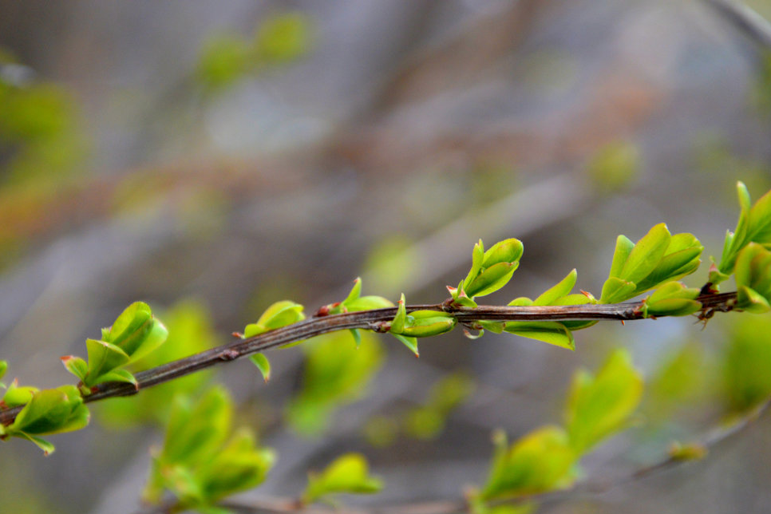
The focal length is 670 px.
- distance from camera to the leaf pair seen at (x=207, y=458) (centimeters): 10.4
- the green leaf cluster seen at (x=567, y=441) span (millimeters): 36
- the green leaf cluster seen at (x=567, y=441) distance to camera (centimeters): 11.7
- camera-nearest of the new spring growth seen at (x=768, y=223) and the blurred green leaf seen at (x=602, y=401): new spring growth
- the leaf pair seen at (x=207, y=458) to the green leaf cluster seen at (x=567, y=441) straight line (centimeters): 6.1
